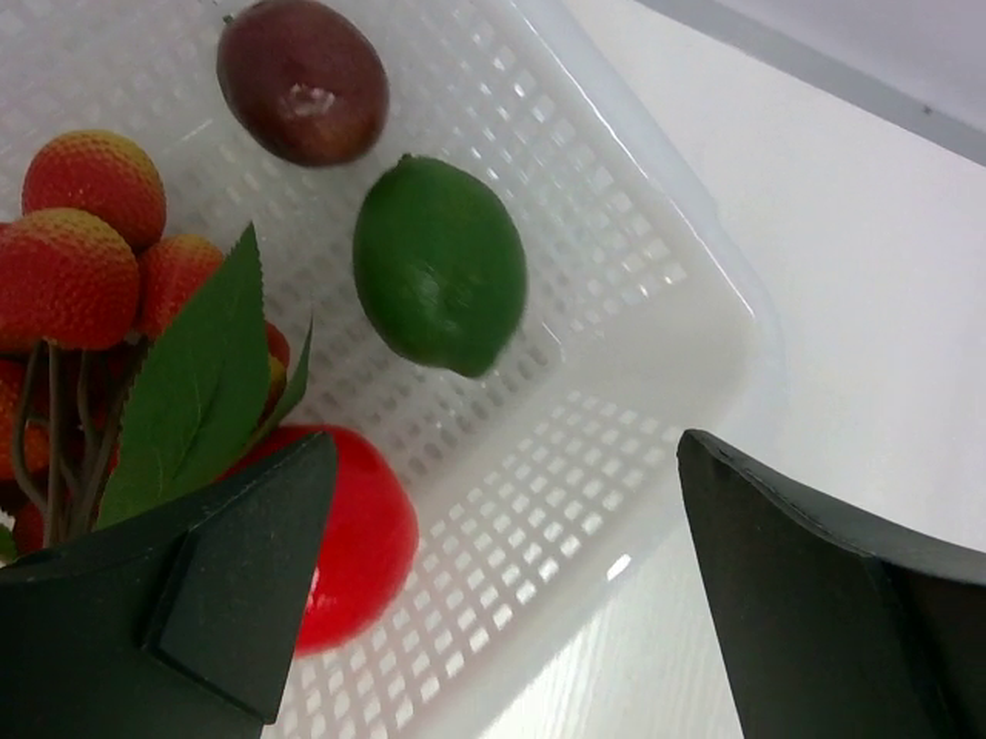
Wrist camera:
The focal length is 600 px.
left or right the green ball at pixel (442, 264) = left
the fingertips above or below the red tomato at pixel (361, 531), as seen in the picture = above
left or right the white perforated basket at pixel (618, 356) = right
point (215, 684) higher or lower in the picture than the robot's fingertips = lower
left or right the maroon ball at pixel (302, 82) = left
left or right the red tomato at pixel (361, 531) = left
